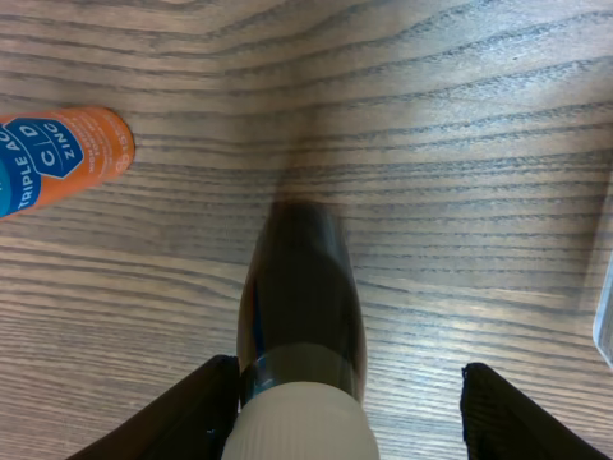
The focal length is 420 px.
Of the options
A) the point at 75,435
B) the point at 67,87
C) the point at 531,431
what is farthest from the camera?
the point at 75,435

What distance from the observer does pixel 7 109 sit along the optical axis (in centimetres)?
17.2

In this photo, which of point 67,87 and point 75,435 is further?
point 75,435

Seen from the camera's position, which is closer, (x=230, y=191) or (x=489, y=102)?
(x=489, y=102)

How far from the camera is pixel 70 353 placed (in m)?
0.211

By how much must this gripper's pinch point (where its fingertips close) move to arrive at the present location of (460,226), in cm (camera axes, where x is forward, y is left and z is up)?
(6.3, -5.1, 3.5)

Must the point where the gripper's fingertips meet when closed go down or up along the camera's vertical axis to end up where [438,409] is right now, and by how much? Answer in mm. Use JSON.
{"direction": "down", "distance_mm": 51}

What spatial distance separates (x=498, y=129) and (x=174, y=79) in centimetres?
12.0

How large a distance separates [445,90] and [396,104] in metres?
0.018

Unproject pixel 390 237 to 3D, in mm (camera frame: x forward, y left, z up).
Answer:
(164, -34, -3)

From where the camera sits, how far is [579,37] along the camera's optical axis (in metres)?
0.129

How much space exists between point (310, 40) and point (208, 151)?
0.056m

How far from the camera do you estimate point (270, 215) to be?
16.9 cm

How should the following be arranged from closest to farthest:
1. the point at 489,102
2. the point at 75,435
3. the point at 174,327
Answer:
the point at 489,102, the point at 174,327, the point at 75,435

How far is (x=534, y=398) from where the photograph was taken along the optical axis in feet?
0.588

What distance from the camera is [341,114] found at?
0.495 ft

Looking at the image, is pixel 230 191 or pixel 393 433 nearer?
pixel 230 191

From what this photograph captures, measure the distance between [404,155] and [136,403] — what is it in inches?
7.03

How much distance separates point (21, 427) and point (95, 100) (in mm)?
183

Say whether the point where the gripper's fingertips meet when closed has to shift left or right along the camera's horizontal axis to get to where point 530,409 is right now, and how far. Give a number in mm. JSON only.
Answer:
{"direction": "right", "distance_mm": 29}

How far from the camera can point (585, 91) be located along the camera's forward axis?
0.439 ft

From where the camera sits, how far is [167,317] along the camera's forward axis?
7.66 inches

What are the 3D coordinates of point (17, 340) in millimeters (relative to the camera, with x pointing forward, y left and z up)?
(213, 138, -53)

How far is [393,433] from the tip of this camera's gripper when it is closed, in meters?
0.127

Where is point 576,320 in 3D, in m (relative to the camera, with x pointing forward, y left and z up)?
(0.163, -0.114, -0.038)

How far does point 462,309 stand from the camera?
0.556ft

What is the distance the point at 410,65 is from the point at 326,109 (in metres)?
0.033
